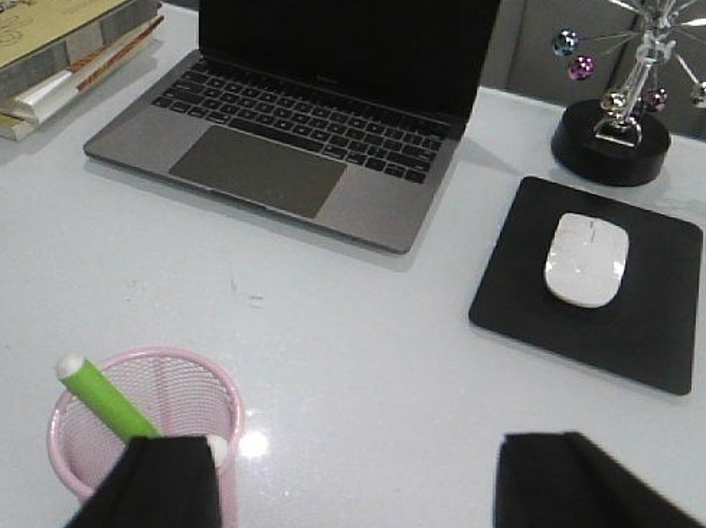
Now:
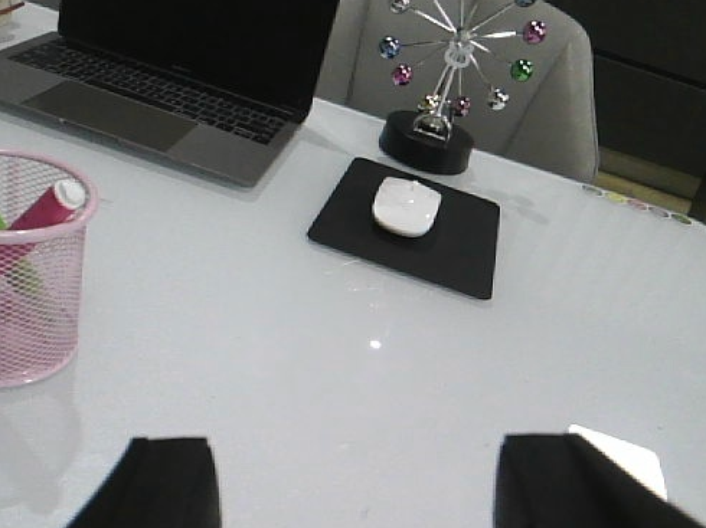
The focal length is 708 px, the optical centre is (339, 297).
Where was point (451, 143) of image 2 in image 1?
[641, 150]
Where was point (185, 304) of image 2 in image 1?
[340, 442]
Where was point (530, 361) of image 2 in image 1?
out of view
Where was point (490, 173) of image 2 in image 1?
[690, 172]
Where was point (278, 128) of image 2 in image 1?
[434, 153]
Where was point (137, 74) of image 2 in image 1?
[281, 98]
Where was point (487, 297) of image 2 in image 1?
[686, 390]
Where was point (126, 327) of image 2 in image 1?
[282, 484]
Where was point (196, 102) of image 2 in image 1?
[344, 131]
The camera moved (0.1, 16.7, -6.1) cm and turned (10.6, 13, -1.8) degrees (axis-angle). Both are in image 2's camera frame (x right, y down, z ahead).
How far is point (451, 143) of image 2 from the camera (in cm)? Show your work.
Same point in image 1: (641, 150)
Lens distortion: small
Corrected for the turn = (641, 150) rotated by (-10.6, -13, 1.8) degrees = (463, 295)
Disparity in y = 295 − 143 = 152 px
Pixels from centre = 295 − 297 = -2 px
Depth = (focal length × move down − pixels from centre × move ahead) ÷ disparity = (708 × 16.7 − (-2) × (-6.1)) ÷ 152 = (11823.6 − 12.2) ÷ 152 = 11811.4 ÷ 152 = 77.7 cm
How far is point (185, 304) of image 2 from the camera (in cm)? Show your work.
Same point in image 1: (340, 442)
Lens distortion: small
Corrected for the turn = (340, 442) rotated by (-10.6, -13, 1.8) degrees = (164, 590)
Disparity in y = 590 − 304 = 286 px
Pixels from centre = 590 − 297 = 293 px
Depth = (focal length × move down − pixels from centre × move ahead) ÷ disparity = (708 × 16.7 − 293 × (-6.1)) ÷ 286 = (11823.6 − (-1787.3)) ÷ 286 = 13610.9 ÷ 286 = 47.6 cm
